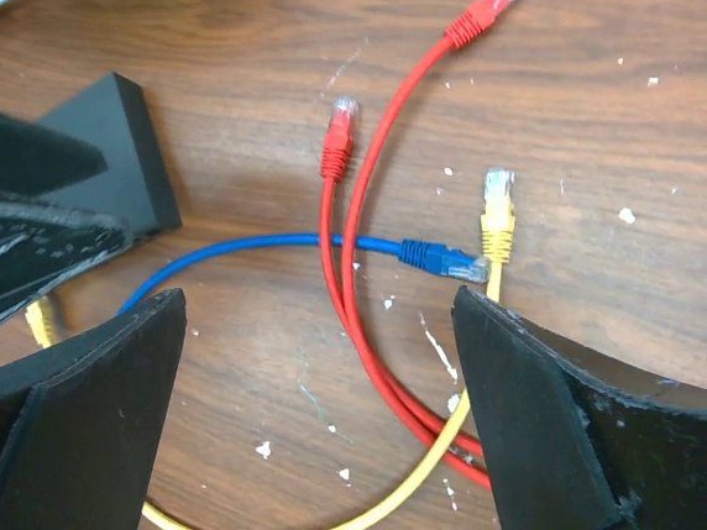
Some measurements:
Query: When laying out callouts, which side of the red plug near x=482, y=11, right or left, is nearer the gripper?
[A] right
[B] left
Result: [B]
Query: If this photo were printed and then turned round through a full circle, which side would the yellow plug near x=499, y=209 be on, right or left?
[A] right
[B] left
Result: [A]
